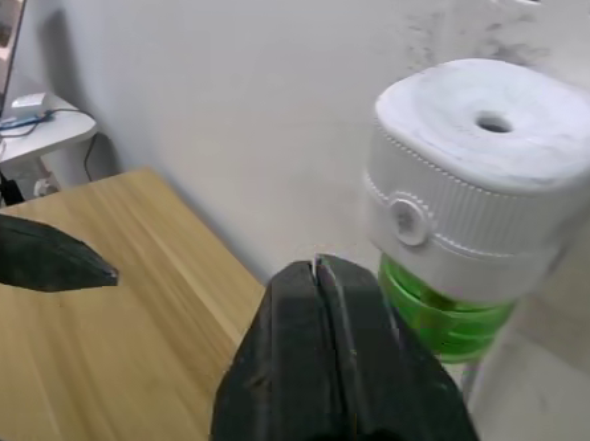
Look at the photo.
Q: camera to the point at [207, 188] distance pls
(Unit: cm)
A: 52.6
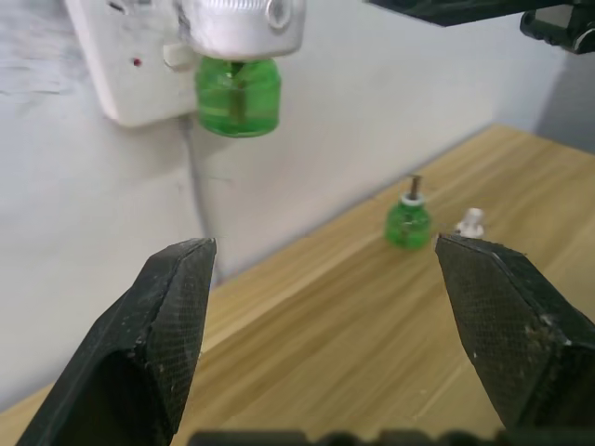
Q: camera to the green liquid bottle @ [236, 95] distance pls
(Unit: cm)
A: 16.3
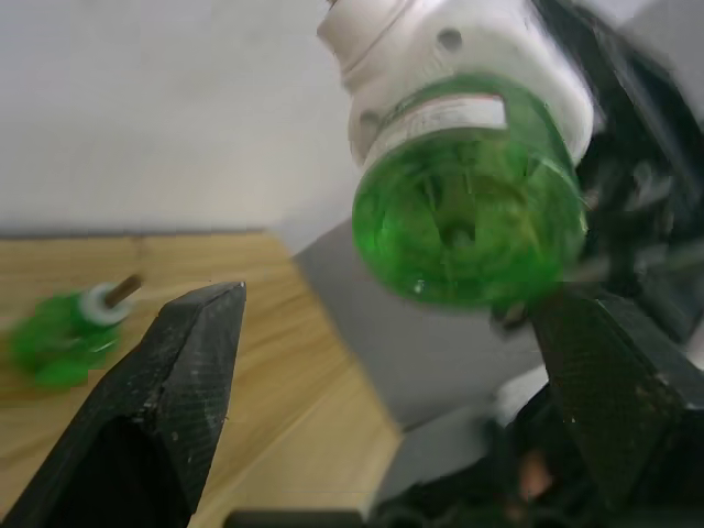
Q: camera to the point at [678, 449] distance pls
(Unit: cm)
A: 6.0
